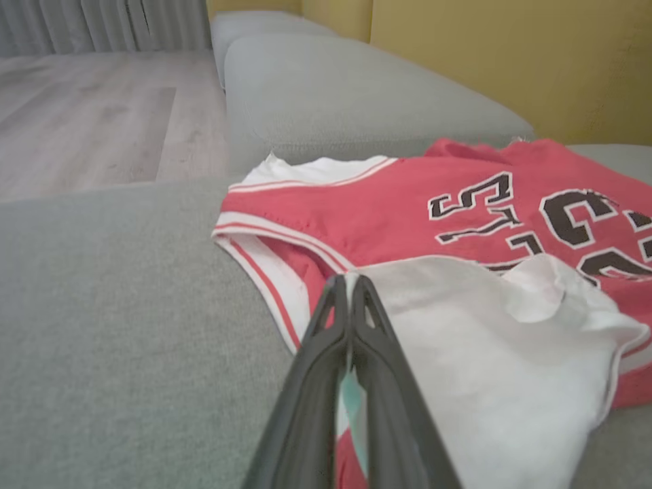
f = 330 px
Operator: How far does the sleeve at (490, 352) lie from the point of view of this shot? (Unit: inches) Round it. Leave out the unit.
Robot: 5
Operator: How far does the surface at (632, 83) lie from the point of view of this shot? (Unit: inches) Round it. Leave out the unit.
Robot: 21
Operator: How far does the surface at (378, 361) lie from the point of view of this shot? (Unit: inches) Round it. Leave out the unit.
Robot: 3
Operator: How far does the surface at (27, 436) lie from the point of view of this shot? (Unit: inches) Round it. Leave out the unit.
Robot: 5
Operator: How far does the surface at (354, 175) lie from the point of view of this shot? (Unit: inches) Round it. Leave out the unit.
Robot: 11
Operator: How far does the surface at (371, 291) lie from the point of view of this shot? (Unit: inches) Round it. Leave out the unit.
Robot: 4
